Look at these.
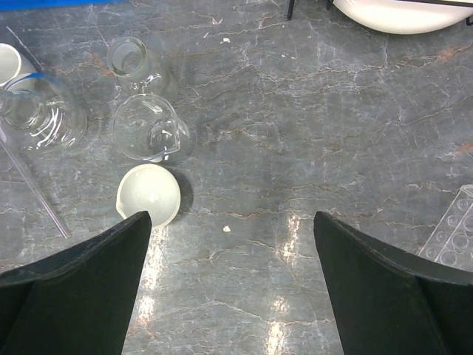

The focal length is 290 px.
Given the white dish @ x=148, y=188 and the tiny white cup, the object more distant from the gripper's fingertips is the tiny white cup.
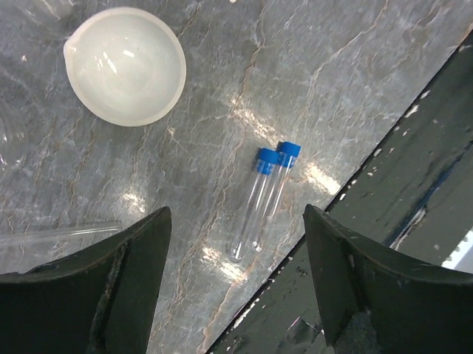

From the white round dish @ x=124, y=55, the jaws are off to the right as seen in the photo.
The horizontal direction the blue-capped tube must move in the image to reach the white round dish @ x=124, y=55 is left.
